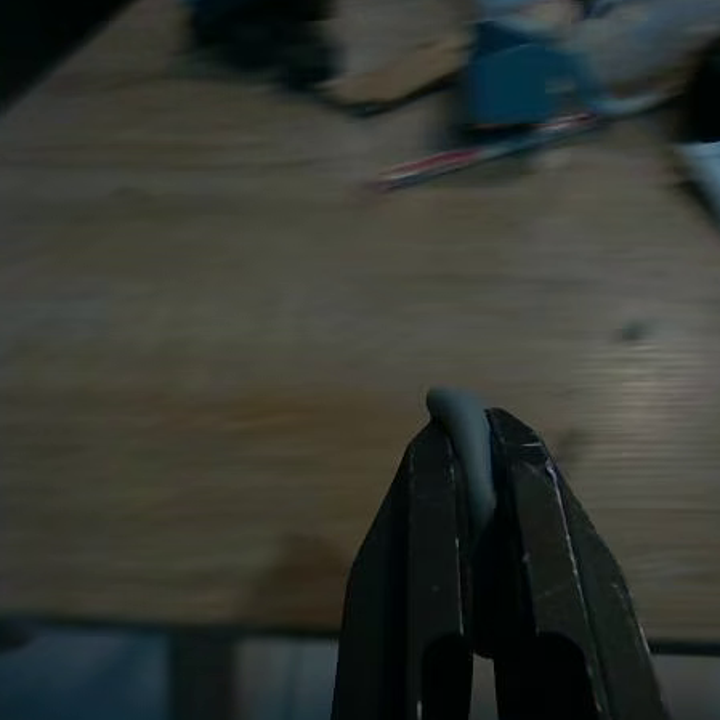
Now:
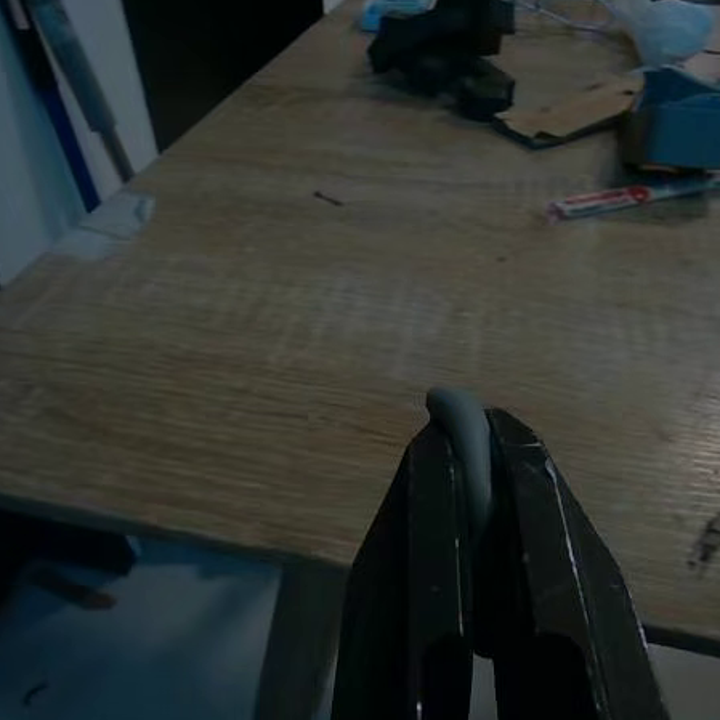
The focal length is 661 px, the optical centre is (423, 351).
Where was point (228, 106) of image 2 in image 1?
[29, 100]
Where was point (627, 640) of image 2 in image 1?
on the gripper
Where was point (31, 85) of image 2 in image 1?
out of view
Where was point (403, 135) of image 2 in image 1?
[224, 115]
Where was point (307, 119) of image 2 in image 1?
[118, 107]
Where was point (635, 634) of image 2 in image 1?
on the gripper
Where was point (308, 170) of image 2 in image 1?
[117, 165]
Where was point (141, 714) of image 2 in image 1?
out of view
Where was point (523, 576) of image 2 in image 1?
on the gripper
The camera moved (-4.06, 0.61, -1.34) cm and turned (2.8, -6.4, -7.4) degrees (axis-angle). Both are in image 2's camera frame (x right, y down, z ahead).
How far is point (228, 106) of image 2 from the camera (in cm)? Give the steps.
Same point in image 1: (29, 100)
Lens distortion: small
With the camera's turn undone = (29, 100) rotated by (-2.8, 6.4, 7.4) degrees = (159, 108)
Disparity in x = 159 − 228 = -69 px
Pixels from centre = 159 − 423 = -264 px
Depth = (focal length × move right − pixels from centre × move ahead) / disparity = (661 × (-4.06) − (-264) × (-1.34)) / (-69) = (-2683.66 − 353.76) / (-69) = -3037.42 / (-69) = 44.0 cm
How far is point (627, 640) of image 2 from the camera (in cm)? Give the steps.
Same point in image 1: it moves with the camera, so can't triangulate
Estimated depth ≈ 6.6 cm
